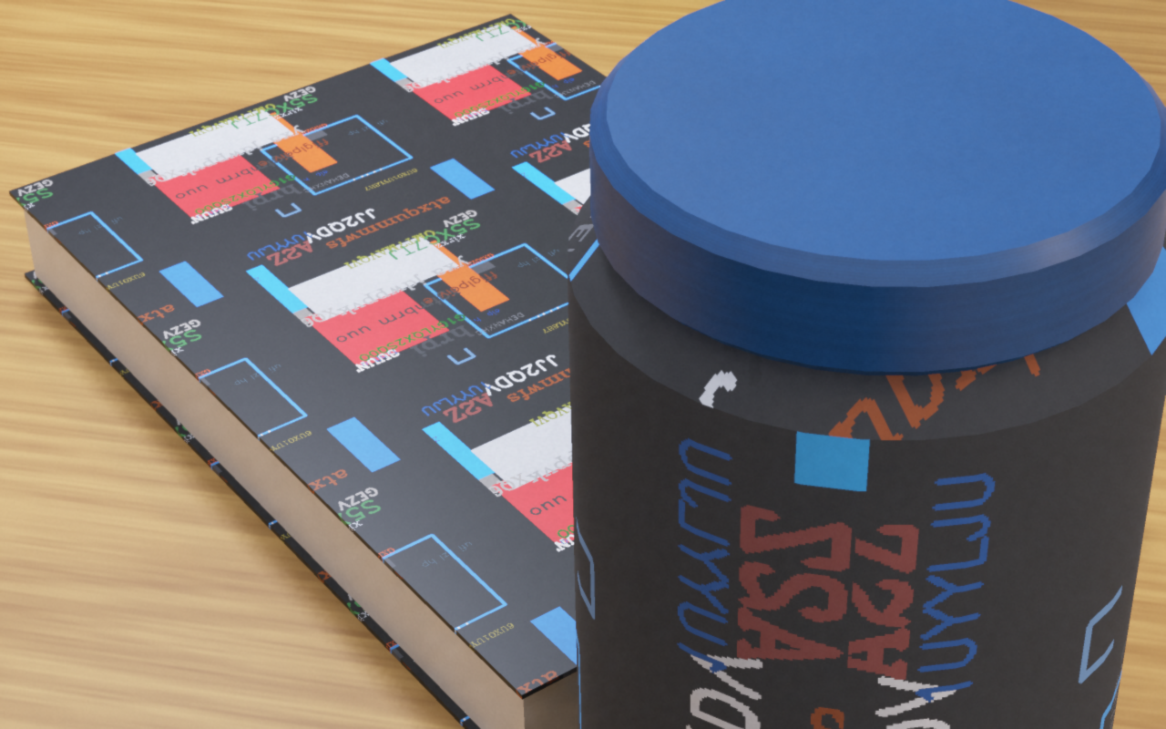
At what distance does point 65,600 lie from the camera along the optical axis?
39.7 cm

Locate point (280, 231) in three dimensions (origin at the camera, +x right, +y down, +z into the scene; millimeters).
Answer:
(-57, -25, 449)

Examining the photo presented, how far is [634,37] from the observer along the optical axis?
54.9 cm

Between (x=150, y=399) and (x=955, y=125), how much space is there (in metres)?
0.210

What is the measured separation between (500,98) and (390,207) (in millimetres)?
45

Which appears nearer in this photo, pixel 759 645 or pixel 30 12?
pixel 759 645

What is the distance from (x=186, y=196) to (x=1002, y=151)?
228 mm

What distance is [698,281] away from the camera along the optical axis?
25.9 centimetres

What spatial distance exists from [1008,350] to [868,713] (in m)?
0.051

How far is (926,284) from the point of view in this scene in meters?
0.250

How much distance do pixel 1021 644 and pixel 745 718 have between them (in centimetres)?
3.4

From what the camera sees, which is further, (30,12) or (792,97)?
(30,12)

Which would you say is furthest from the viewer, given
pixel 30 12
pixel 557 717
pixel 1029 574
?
pixel 30 12

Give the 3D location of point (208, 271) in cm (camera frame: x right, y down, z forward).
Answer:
(-6.9, -1.7, 43.9)

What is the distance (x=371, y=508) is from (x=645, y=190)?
134 mm

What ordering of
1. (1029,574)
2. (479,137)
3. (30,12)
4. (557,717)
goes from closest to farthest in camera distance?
(1029,574) < (557,717) < (479,137) < (30,12)

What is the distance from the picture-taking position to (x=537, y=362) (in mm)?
414

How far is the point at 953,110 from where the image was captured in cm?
27.5

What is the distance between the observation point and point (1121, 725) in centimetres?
37.0

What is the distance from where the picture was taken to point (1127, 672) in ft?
1.243

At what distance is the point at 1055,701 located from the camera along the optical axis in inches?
11.47

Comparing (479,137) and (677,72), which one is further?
(479,137)

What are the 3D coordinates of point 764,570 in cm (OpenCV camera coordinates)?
(2.1, 2.3, 27.3)
